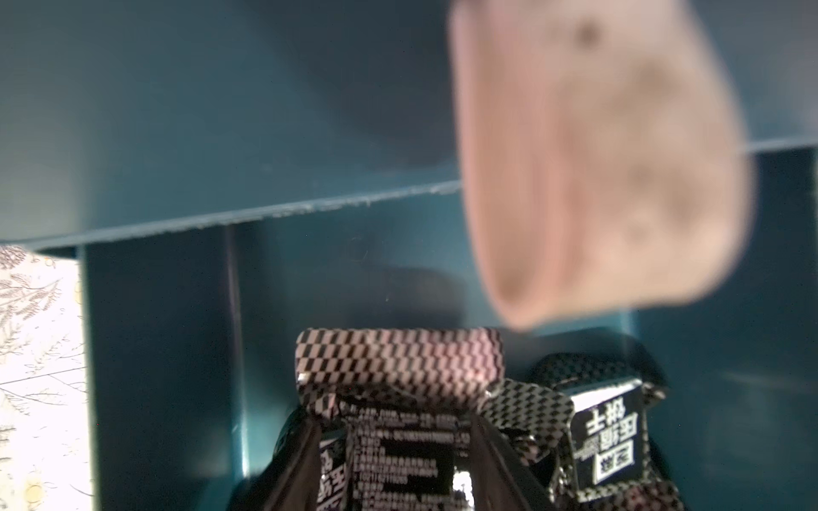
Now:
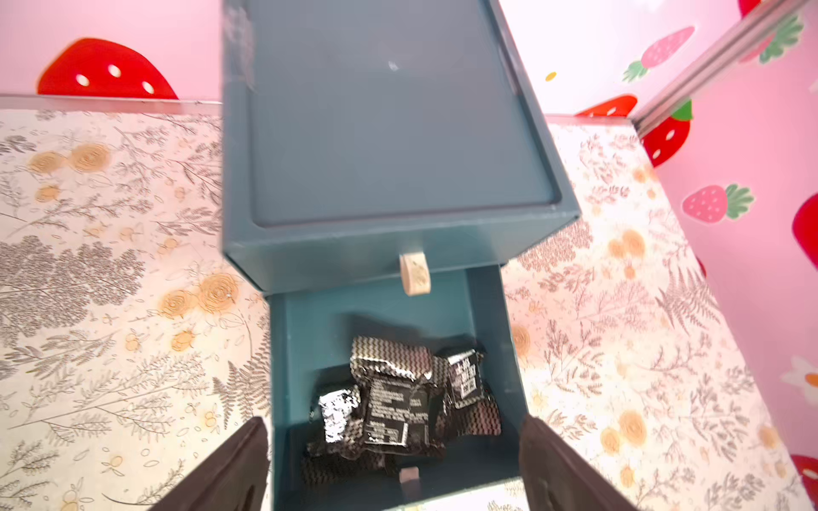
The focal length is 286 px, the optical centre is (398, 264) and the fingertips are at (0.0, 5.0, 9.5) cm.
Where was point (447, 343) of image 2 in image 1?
[557, 346]
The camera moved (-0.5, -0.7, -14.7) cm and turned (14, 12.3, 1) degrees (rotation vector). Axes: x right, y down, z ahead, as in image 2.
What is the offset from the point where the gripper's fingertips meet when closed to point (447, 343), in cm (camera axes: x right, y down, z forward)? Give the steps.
In image 1: (557, 346)
Lens distortion: small
Corrected for the turn = (557, 346) rotated by (-14, -12.3, -1) degrees = (497, 414)
Parallax in y = 414 - 343 = 71 px
Pixels from centre = 414 - 264 = 150 px
Depth = (focal length * move down - pixels from centre * move ahead) / parallax = (286 * (-0.7) - 150 * (-14.7)) / 71 = (-200.2 - (-2205)) / 71 = 2004.8 / 71 = 28.2 cm
Right of the camera: about 4.8 cm
Down from the camera: about 7.3 cm
From the fingertips = (right, down, depth) - fingertips = (4.8, 7.3, 28.2) - (0.0, 5.0, 9.5) = (4.8, 2.3, 18.7) cm
Between the fingers? no
